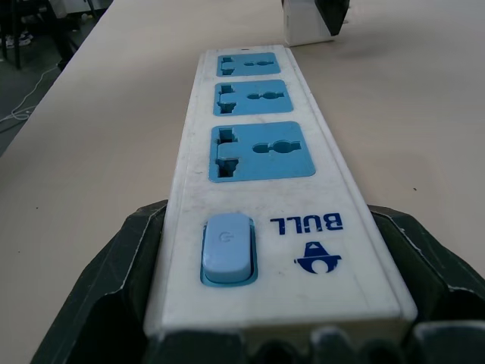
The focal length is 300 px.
From this photo, how wide is the small blue switch, in centimeters? Leave out the unit.
Answer:
1.0
How long is the small blue switch from one end to the other, in centimeters? Leave out the unit.
Answer:
1.6
I want to know how far the small blue switch is from the camera. [centimeters] Leave out the unit.
Answer:
6.5
